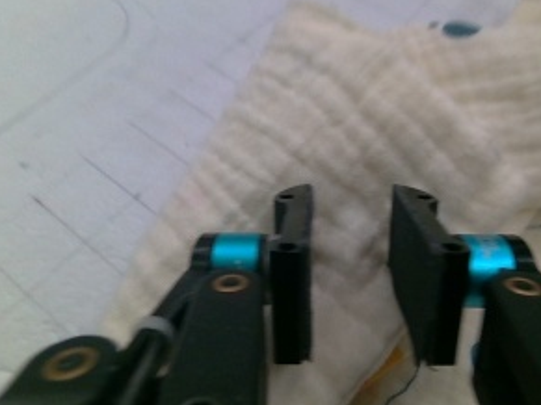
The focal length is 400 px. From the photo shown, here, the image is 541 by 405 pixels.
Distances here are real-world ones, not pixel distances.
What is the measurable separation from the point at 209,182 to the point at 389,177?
0.050m

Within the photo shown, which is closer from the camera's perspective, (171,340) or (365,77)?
(171,340)

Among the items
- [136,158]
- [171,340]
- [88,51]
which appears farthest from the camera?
[88,51]

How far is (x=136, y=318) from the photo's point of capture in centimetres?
10.1

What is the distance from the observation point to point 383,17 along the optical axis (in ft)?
0.585

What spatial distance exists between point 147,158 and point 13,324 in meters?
0.061

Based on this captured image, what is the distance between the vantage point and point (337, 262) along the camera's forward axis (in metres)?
0.097

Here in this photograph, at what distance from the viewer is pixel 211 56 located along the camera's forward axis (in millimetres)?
166

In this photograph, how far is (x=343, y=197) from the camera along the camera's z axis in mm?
104

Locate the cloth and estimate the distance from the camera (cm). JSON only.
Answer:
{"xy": [439, 117], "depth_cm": 10.3}

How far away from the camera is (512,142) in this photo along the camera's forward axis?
0.097 m

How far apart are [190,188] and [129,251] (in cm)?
2.7

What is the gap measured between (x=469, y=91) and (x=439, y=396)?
0.083 metres

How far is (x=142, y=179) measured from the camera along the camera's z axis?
13.7cm

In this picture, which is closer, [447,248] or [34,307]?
[447,248]

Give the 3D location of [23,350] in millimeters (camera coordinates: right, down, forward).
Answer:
(-64, 39, 112)

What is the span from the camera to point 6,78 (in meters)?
0.160

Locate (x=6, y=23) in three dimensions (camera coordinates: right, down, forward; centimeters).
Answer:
(-10.7, -7.3, 17.6)
